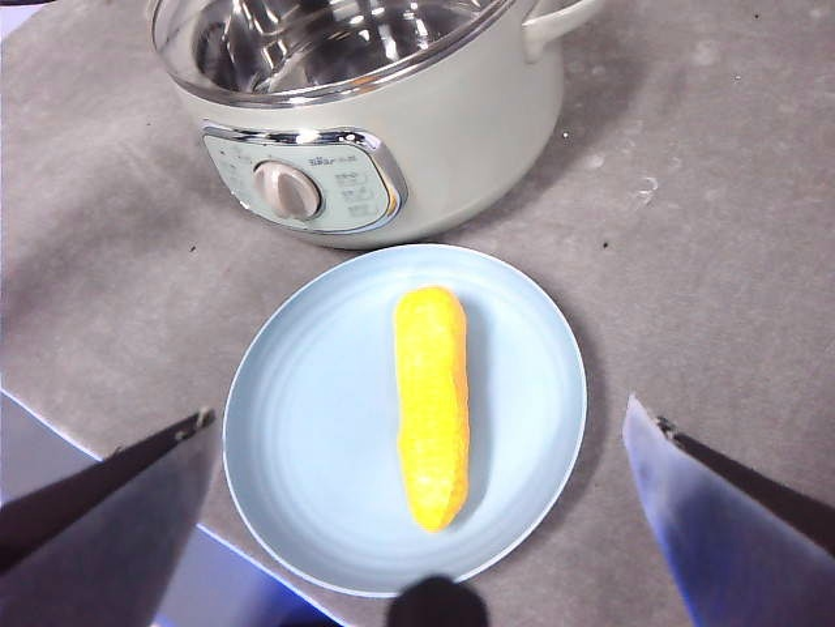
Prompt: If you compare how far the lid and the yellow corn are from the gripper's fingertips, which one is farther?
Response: the lid

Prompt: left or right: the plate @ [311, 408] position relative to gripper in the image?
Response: left

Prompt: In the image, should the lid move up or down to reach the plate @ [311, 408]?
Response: down

